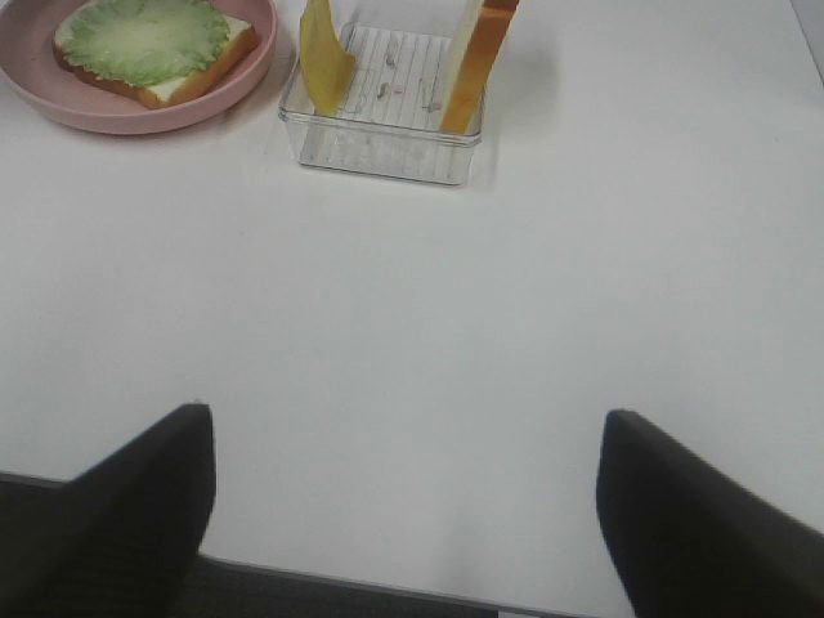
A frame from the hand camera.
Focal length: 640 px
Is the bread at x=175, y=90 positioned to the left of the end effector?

yep

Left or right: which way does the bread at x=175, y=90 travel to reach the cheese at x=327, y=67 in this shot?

right

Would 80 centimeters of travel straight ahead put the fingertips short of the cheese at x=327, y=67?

nope

